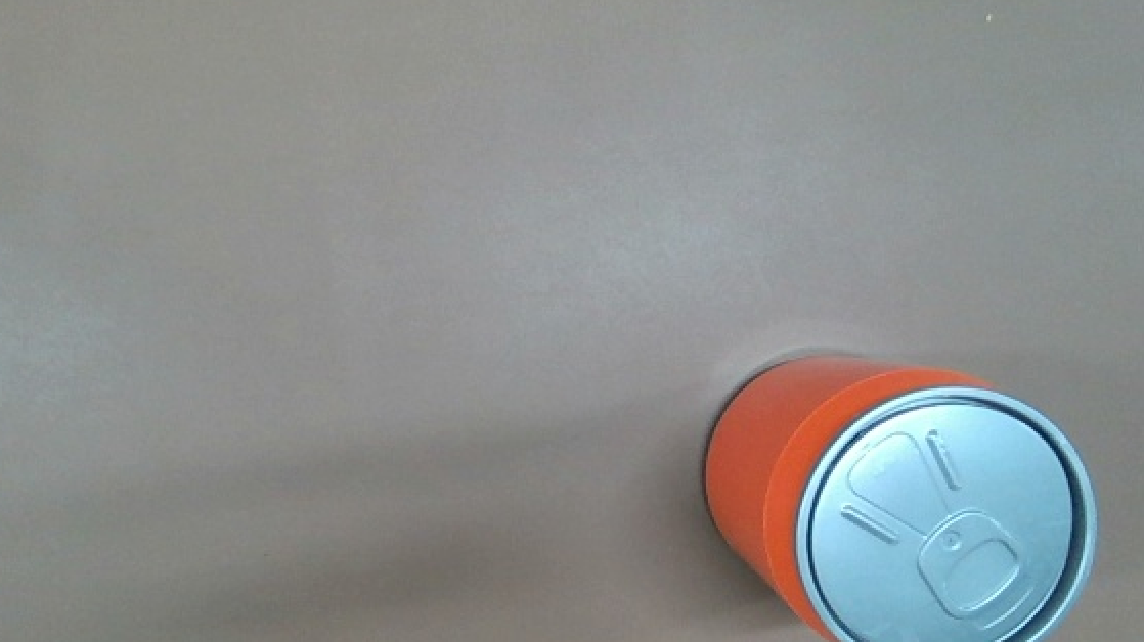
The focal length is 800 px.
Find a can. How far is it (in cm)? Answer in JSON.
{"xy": [909, 503], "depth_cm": 43.1}
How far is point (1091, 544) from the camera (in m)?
0.431
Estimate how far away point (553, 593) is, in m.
0.651
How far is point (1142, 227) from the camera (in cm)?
60.1
